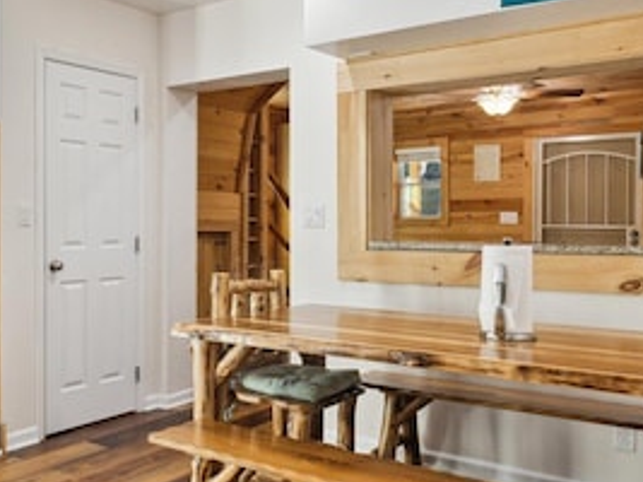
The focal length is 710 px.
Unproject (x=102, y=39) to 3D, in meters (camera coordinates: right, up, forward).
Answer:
(-1.30, 1.20, 4.06)

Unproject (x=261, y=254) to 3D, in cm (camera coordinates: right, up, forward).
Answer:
(-52, -11, 589)

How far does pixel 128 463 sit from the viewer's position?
11.2 feet

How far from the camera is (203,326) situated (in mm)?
2478

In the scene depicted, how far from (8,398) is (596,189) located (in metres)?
5.03

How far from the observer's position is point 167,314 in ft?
15.0

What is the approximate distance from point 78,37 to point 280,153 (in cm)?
275

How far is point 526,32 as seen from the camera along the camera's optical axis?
3301mm

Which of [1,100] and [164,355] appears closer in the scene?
[1,100]

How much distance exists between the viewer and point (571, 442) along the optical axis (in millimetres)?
3284

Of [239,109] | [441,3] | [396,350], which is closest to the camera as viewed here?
[396,350]

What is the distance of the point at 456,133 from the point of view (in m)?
7.02

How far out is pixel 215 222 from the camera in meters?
5.24

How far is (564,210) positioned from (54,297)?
14.9ft

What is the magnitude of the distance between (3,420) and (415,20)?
2778 mm

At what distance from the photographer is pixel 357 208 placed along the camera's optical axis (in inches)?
145

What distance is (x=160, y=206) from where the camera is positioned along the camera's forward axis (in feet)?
14.8

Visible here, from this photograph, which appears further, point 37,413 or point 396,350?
point 37,413

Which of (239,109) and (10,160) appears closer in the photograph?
(10,160)

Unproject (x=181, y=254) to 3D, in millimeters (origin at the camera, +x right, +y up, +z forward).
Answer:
(-936, -87, 4632)

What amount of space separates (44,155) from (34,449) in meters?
1.60

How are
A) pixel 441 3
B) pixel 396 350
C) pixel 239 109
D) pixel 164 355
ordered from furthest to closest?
pixel 239 109, pixel 164 355, pixel 441 3, pixel 396 350

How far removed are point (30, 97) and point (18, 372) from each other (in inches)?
58.7
